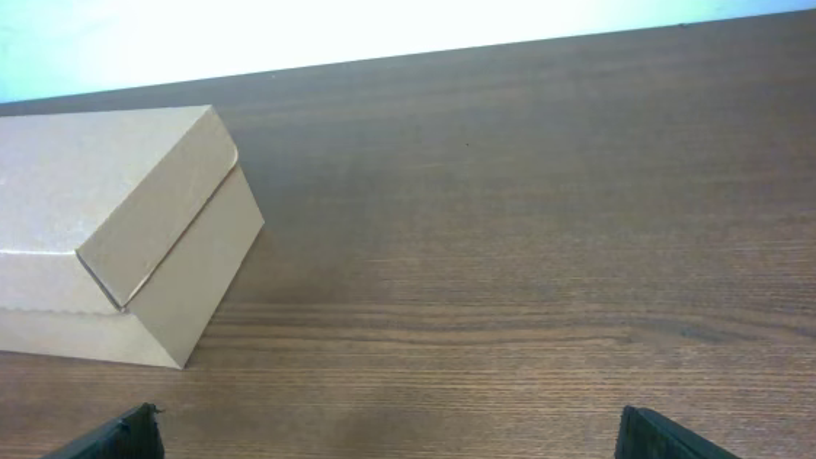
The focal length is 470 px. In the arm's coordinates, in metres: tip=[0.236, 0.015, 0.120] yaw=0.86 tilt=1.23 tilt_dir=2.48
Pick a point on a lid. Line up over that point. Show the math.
Lid: at (73, 192)
Where the gripper would land: below the picture
Error right in the picture ≈ -0.175 m
Error up in the picture ≈ 0.154 m
Picture right, in the arm's axes = (cos(yaw), sin(yaw)) = (cos(0.86), sin(0.86)) = (0.652, 0.758)
Picture up, in the arm's axes = (-sin(yaw), cos(yaw)) = (-0.758, 0.652)
Move = error right × picture right + error up × picture up = -0.175 × (0.652, 0.758) + 0.154 × (-0.758, 0.652) = (-0.231, -0.032) m
Target = tip + move = (0.236, 0.015) + (-0.231, -0.032) = (0.005, -0.017) m
Distance to move = √((-0.231)² + (-0.032)²) = 0.233 m
Lined up before moving (within 0.02 m)? 0.233 ≥ 0.02, so no
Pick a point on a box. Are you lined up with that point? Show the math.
Box: at (99, 221)
Where the gripper would land: below the picture
Error right in the picture ≈ -0.146 m
Error up in the picture ≈ 0.125 m
Picture right, in the arm's axes = (cos(yaw), sin(yaw)) = (cos(0.86), sin(0.86)) = (0.652, 0.758)
Picture up, in the arm's axes = (-sin(yaw), cos(yaw)) = (-0.758, 0.652)
Move = error right × picture right + error up × picture up = -0.146 × (0.652, 0.758) + 0.125 × (-0.758, 0.652) = (-0.190, -0.029) m
Target = tip + move = (0.236, 0.015) + (-0.190, -0.029) = (0.046, -0.014) m
Distance to move = √((-0.190)² + (-0.029)²) = 0.192 m
Lined up (within 0.02 m)? 0.192 ≥ 0.02, so no
